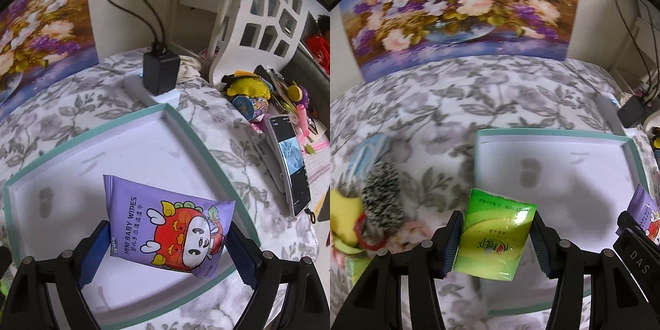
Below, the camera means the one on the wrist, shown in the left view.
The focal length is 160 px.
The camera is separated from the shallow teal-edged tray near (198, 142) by 19.9 centimeters.
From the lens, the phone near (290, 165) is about 18.2 centimeters away.
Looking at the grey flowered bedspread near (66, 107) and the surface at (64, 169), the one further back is the grey flowered bedspread near (66, 107).
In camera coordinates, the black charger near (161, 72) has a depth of 19.0 centimeters.
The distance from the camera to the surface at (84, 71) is 31.6 centimeters.
